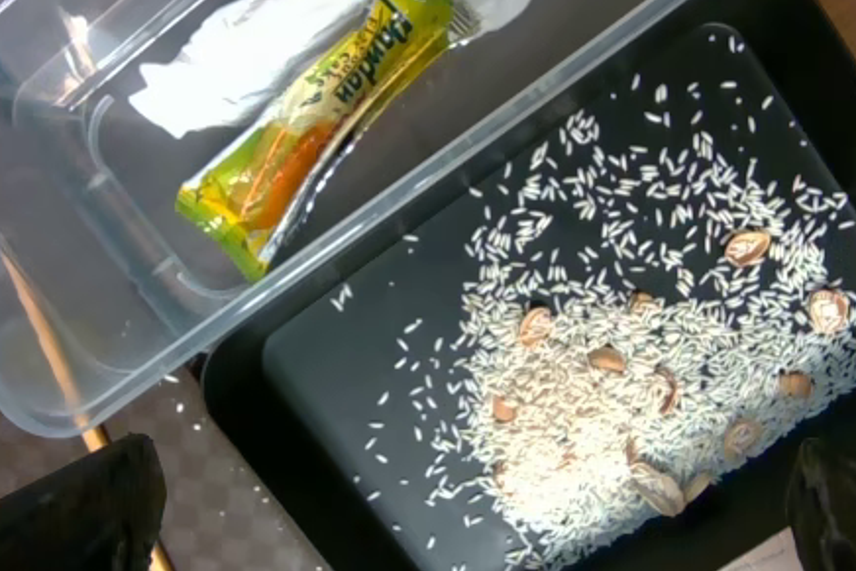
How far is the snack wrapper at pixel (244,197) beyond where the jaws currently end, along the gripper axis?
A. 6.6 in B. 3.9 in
A

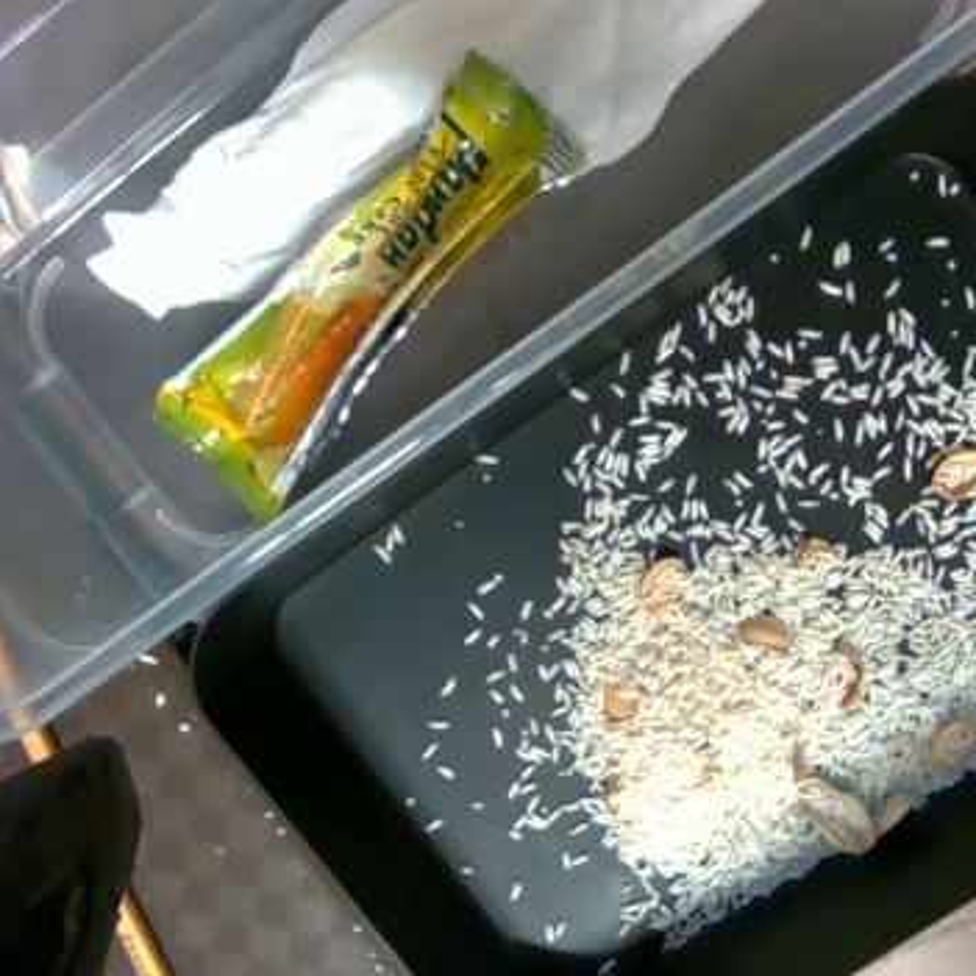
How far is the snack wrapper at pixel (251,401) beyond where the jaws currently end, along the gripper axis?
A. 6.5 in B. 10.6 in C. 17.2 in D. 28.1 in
A

